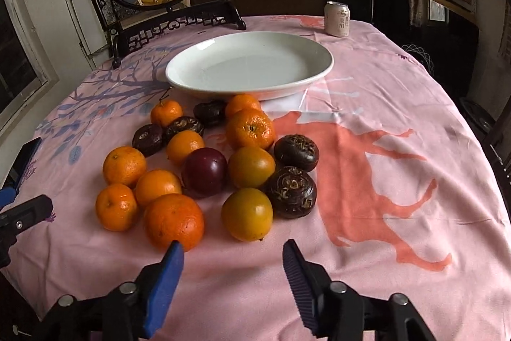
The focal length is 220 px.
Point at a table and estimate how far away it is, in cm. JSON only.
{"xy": [417, 125], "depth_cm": 20.0}
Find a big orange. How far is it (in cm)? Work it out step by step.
Position in the image: (173, 220)
Edge pixels: (144, 220), (205, 223)
Span in pixels = sqrt((205 - 144)^2 + (223 - 220)^2) = 61 px
Physical span ≈ 4.3 cm
Distance from the camera = focal length * physical span / span in pixels = 220 * 4.3 / 61 = 15.5 cm
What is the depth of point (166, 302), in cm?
8.6
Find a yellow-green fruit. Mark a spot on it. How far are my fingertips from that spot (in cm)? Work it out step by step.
Where the fingertips would meet: at (235, 249), depth ≈ 12.9 cm
Yellow-green fruit: at (247, 214), depth ≈ 14.5 cm
Ahead = object depth - fingertip depth = 14.5 - 12.9 = 1.6 cm
Right of the fingertips ≈ 0.8 cm
Down from the fingertips ≈ -2.0 cm
Straight-line distance = sqrt(ahead^2 + right^2 + down^2) = sqrt(1.6^2 + 0.8^2 + (-2.0)^2) = 2.7 cm
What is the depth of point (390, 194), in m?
0.160
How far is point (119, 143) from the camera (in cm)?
26.4
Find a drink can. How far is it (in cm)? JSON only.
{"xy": [337, 19], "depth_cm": 37.2}
